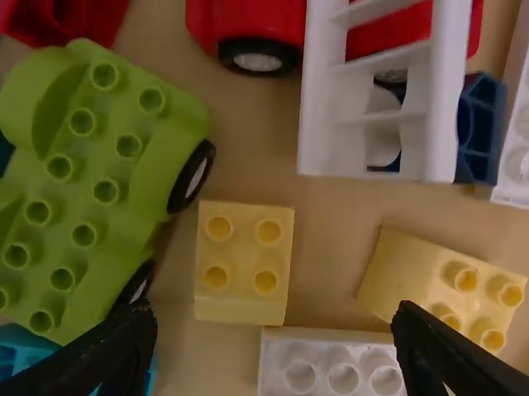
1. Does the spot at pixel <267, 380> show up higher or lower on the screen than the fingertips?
Lower
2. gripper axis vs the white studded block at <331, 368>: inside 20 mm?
No
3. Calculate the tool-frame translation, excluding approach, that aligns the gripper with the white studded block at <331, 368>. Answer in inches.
right by 0.8 and down by 1.4
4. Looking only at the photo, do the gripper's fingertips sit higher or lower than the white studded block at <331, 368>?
Higher
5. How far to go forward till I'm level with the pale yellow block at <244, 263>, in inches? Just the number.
0.7
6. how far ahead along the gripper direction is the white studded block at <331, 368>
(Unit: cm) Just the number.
0.9
